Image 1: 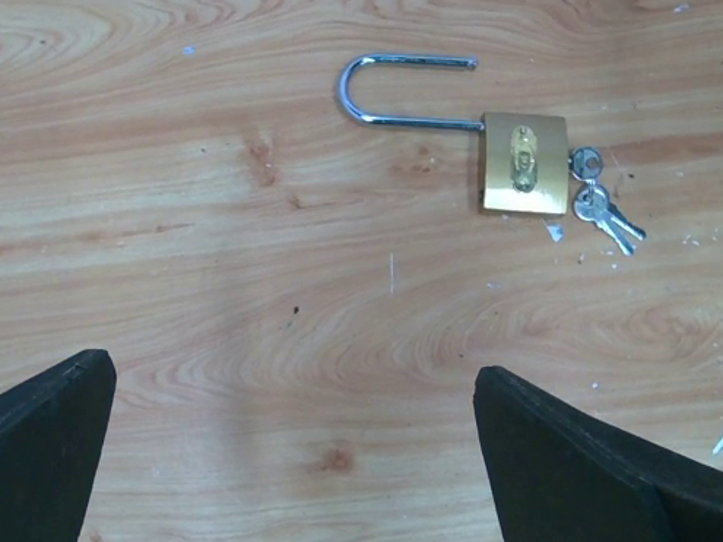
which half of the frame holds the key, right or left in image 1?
Right
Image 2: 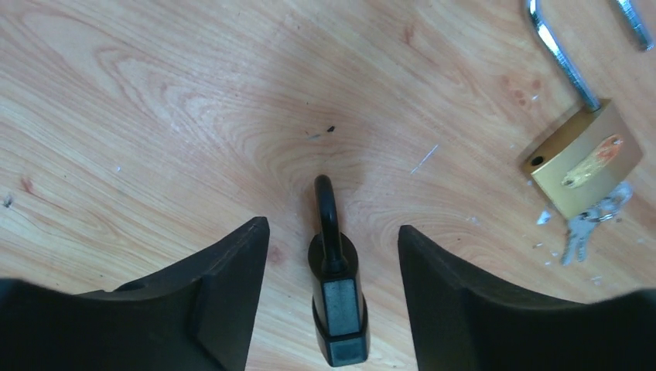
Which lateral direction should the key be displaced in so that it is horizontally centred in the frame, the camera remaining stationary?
Left
